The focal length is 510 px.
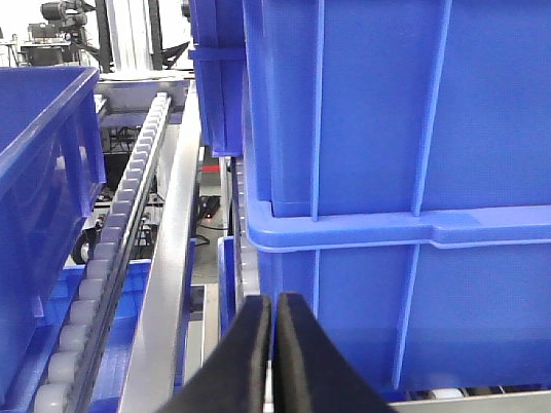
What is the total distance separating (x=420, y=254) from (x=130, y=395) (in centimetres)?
24.1

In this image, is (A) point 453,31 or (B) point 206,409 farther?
(A) point 453,31

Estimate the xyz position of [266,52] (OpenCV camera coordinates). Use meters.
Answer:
(-0.005, -0.087, 0.286)

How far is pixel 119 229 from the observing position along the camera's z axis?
61.5 centimetres

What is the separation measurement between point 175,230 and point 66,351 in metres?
0.193

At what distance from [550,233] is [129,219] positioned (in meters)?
0.476

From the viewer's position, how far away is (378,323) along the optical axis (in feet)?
1.239

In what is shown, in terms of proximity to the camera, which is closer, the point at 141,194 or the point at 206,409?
the point at 206,409

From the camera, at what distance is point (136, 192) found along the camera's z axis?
713 millimetres

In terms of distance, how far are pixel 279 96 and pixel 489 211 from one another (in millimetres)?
161

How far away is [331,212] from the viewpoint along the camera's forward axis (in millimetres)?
334

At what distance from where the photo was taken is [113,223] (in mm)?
631

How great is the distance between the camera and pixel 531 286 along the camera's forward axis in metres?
0.365

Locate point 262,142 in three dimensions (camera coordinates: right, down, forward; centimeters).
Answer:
(-0.8, -4.0, 31.7)

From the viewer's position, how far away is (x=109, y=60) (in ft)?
9.123

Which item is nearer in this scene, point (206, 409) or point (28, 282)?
point (206, 409)

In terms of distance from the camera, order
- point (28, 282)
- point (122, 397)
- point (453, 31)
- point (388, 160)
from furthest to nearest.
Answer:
point (28, 282) → point (122, 397) → point (388, 160) → point (453, 31)

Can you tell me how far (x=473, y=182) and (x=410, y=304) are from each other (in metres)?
0.097

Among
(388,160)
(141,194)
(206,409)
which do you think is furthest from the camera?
(141,194)

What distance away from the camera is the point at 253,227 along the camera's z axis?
323 mm

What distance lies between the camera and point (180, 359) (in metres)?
0.429

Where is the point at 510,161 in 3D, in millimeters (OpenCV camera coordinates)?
(149, -28, 324)

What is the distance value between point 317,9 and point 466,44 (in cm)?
8.7
